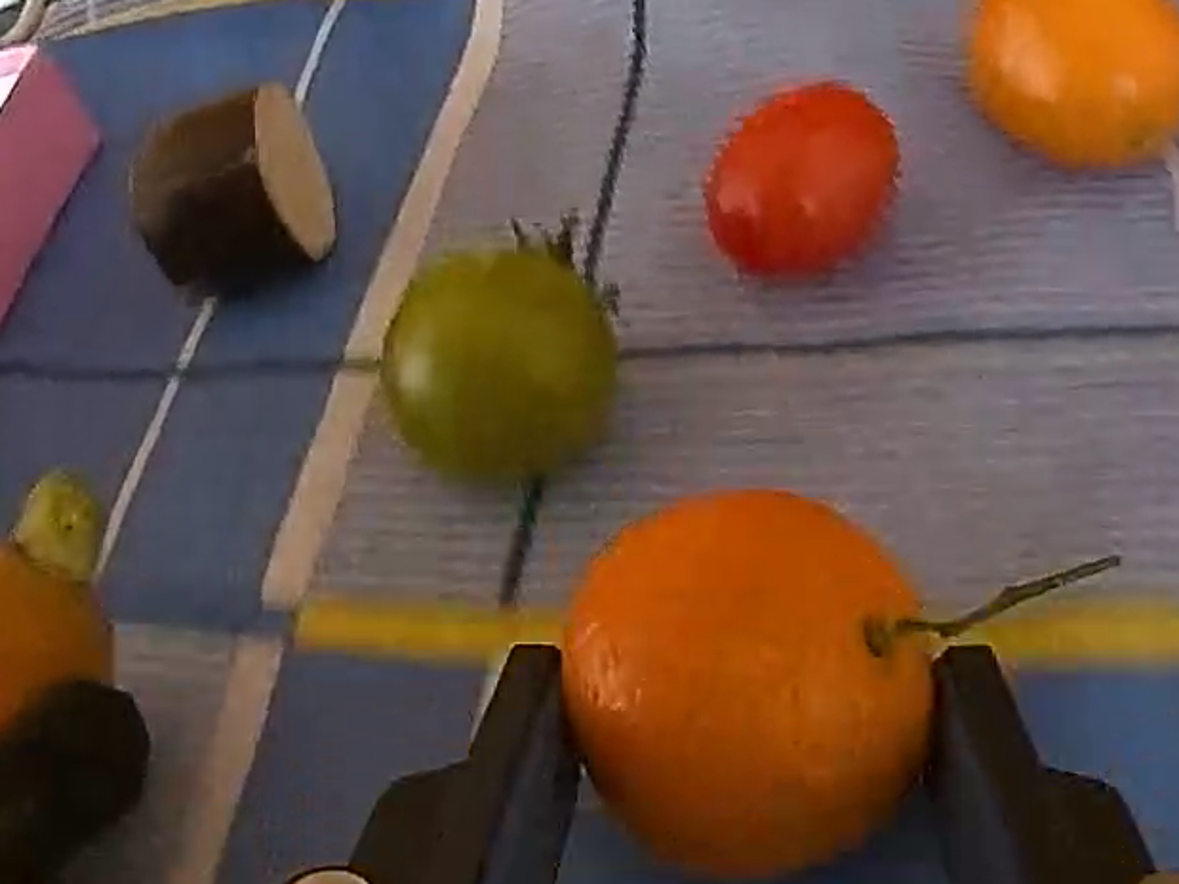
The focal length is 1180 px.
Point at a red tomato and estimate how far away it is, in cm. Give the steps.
Pixel: (804, 180)
Edges: (701, 202), (899, 163)
Size in the image = √((899 − 701)² + (202 − 163)²) = 202 px
Physical size ≈ 2.9 cm
Distance = focal length × physical size / size in the image = 1180 × 2.9 / 202 = 16.9 cm
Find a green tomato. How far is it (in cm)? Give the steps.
Pixel: (499, 361)
Edges: (461, 248), (546, 480)
Size in the image = √((546 − 461)² + (480 − 248)²) = 247 px
Physical size ≈ 3.3 cm
Distance = focal length × physical size / size in the image = 1180 × 3.3 / 247 = 15.8 cm
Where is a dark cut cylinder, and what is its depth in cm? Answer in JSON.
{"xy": [233, 189], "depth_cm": 18.2}
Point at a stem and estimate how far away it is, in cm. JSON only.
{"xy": [892, 635], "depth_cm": 10.4}
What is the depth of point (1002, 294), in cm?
16.7
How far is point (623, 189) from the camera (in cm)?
19.7
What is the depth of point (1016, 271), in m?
0.17
